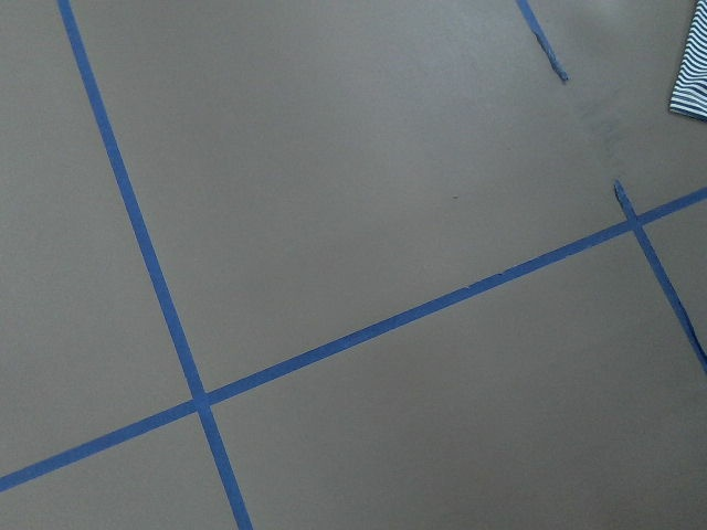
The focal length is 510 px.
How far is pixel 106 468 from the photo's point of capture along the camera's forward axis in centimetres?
38.5

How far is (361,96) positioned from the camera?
460 mm

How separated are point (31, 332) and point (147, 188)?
0.472 ft

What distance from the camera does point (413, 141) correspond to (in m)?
0.456

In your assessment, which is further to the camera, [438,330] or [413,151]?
[413,151]

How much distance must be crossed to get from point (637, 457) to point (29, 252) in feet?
1.705

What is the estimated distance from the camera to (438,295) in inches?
16.99

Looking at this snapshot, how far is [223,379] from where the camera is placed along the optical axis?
1.326 ft

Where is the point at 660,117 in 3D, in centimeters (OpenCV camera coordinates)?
(28.9, -14.2, 48.4)

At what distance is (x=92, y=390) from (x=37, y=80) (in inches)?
10.53

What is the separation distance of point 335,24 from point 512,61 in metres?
0.168

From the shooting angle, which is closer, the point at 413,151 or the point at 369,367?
the point at 369,367

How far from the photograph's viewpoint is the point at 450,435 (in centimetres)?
41.1

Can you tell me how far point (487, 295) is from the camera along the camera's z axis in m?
0.435

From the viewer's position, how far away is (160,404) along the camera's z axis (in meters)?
0.396

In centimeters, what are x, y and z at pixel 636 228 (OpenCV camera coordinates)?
(25.3, -3.6, 45.9)

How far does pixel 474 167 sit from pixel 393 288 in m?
0.133

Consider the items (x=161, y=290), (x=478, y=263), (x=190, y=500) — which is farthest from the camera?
(x=478, y=263)

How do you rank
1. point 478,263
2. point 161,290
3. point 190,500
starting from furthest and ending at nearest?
point 478,263
point 161,290
point 190,500

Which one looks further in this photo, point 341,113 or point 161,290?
point 341,113

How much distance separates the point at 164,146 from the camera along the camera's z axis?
0.436 meters

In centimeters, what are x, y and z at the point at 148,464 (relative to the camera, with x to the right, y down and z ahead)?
(-15.5, 14.8, 38.7)

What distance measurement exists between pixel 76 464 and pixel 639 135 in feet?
1.815
